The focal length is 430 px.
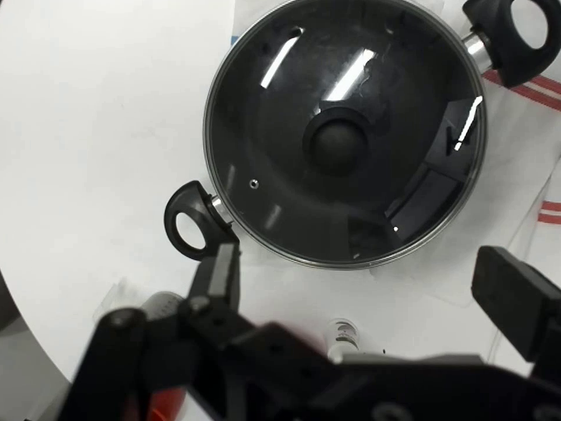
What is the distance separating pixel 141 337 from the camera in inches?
3.92

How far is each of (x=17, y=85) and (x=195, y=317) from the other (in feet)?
1.86

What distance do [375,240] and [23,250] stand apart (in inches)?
19.31

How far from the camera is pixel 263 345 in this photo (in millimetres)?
92

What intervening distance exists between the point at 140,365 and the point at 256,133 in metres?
0.39

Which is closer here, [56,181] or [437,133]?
[437,133]

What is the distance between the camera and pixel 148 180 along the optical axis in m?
0.55

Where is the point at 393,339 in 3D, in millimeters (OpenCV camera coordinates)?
(149, 170, 566)

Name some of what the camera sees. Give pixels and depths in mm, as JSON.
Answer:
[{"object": "whole lid", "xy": [274, 141], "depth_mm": 473}]

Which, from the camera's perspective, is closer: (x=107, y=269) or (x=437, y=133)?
(x=437, y=133)

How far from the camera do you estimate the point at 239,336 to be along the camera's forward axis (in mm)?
97

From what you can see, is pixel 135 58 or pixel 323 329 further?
pixel 323 329

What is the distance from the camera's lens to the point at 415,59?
0.40 meters

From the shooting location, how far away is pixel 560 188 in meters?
0.48

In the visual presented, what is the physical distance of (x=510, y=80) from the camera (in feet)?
1.20

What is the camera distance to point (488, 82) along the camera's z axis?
0.46m

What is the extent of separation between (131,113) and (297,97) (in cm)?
21.5

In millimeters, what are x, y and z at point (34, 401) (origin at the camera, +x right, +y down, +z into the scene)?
(-573, 446, 992)
